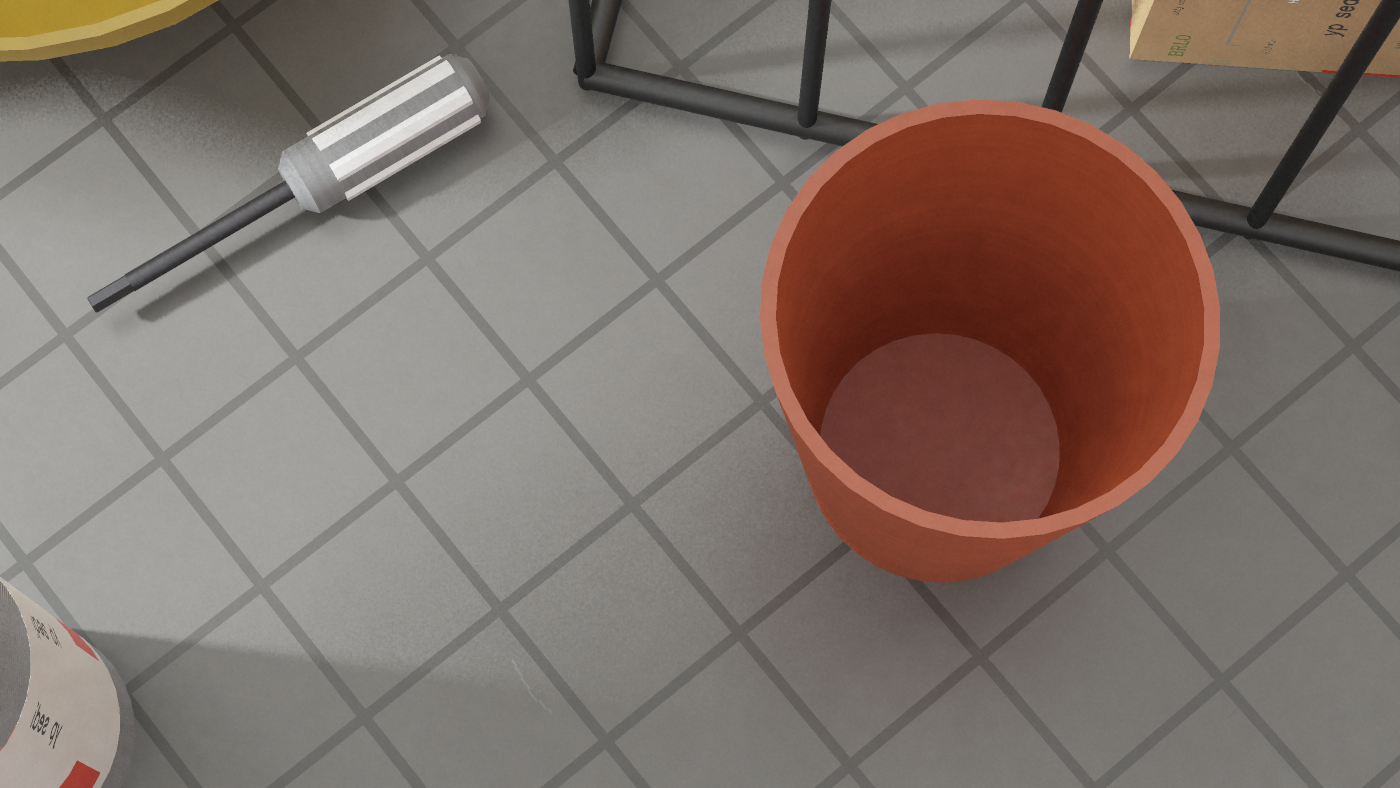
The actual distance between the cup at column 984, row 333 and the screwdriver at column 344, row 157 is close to 15.1 cm.
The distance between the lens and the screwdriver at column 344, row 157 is 55.9 cm.
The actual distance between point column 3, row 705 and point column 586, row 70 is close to 20.9 cm.
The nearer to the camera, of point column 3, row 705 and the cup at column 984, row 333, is point column 3, row 705.
